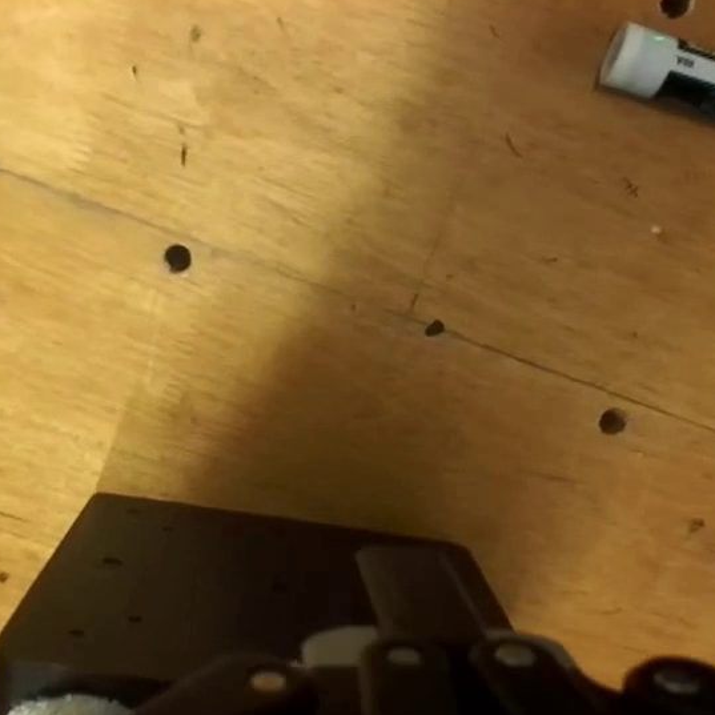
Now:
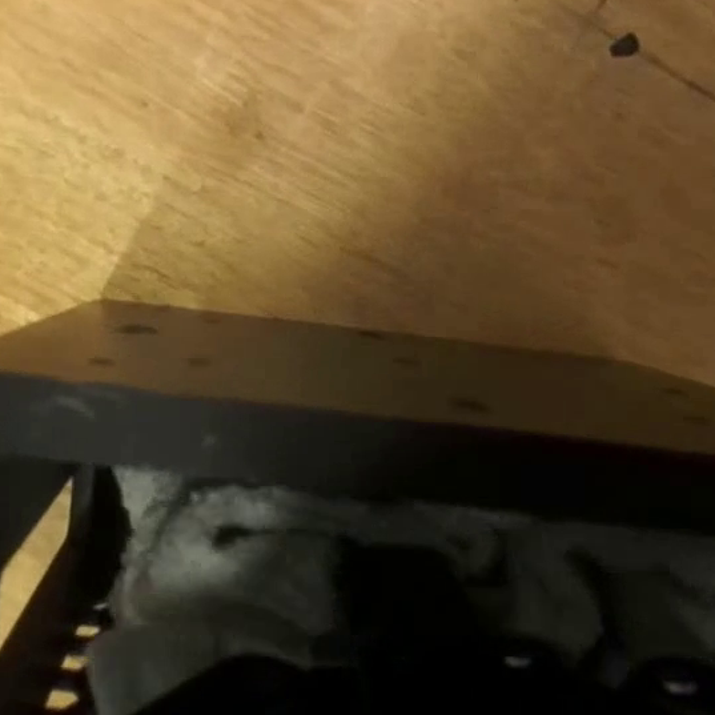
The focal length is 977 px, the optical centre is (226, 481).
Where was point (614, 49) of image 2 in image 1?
[427, 331]
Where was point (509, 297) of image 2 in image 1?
[384, 500]
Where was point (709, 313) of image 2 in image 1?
[528, 493]
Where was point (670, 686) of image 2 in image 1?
on the gripper
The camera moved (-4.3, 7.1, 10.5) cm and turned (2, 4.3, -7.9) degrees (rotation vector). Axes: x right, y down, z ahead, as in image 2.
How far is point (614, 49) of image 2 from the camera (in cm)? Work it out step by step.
Same point in image 1: (427, 331)
Lens distortion: small
With the camera's turn undone = (427, 331) rotated by (-2, -4.3, 7.9) degrees = (367, 391)
Parallax in y = 391 − 49 = 342 px
Pixels from centre = 391 − 481 = -90 px
Depth = (focal length × move down − pixels from centre × move ahead) / parallax = (977 × 7.1 − (-90) × 10.5) / 342 = (6936.7 − (-945)) / 342 = 7881.7 / 342 = 23.0 cm
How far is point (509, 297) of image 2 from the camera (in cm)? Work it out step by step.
Same point in image 1: (384, 500)
Lens distortion: small
With the camera's turn undone = (384, 500) rotated by (-2, -4.3, 7.9) degrees = (304, 550)
Parallax in y = 550 − 297 = 253 px
Pixels from centre = 550 − 481 = 69 px
Depth = (focal length × move down − pixels from centre × move ahead) / parallax = (977 × 7.1 − 69 × 10.5) / 253 = (6936.7 − 724.5) / 253 = 6212.2 / 253 = 24.6 cm
